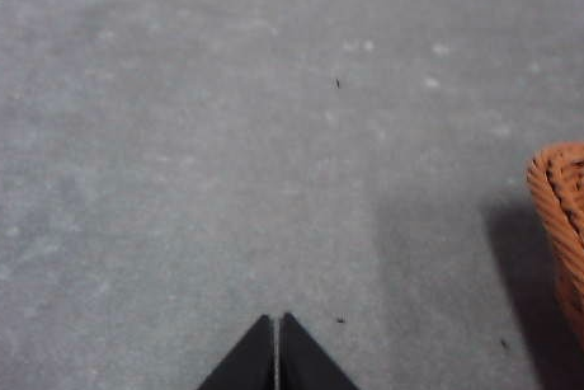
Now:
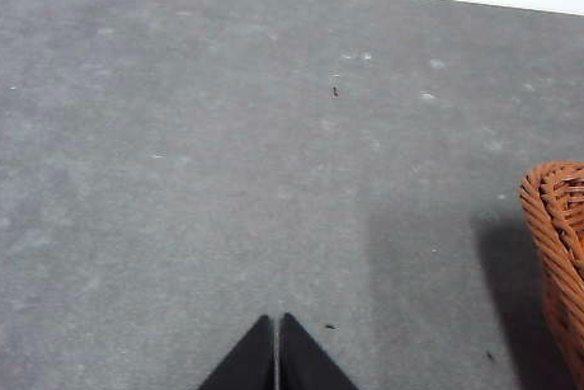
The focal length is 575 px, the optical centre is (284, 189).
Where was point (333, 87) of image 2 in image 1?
[335, 78]
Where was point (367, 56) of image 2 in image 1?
[369, 45]
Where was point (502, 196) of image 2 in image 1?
[510, 181]
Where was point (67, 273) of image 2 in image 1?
[77, 279]
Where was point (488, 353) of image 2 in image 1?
[501, 341]
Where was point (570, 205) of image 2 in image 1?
[579, 186]
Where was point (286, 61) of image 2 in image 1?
[287, 55]
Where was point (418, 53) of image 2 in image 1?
[421, 40]
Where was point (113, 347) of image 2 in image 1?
[125, 351]
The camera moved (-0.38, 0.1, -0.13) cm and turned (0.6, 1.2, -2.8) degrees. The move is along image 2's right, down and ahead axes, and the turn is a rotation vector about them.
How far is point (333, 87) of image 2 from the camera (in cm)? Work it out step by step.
Same point in image 1: (335, 78)
Lens distortion: small
With the camera's turn undone = (335, 78) rotated by (-0.6, -1.2, 2.8) degrees = (328, 87)
Parallax in x = 328 - 333 = -5 px, too small to triangulate
Depth ≈ 49.0 cm
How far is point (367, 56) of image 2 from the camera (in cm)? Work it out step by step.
Same point in image 1: (369, 45)
Lens distortion: small
With the camera's turn undone = (369, 45) rotated by (-0.6, -1.2, 2.8) degrees = (363, 56)
Parallax in x = 363 - 367 = -4 px, too small to triangulate
Depth ≈ 55.0 cm
